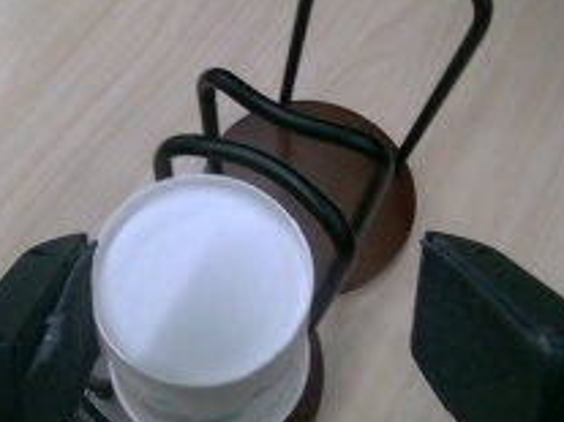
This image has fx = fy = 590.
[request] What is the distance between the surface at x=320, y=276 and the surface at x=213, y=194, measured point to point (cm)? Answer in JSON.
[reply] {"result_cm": 14.3}
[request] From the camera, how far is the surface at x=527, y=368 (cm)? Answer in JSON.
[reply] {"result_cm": 7.6}
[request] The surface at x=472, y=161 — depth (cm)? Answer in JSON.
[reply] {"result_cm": 33.0}
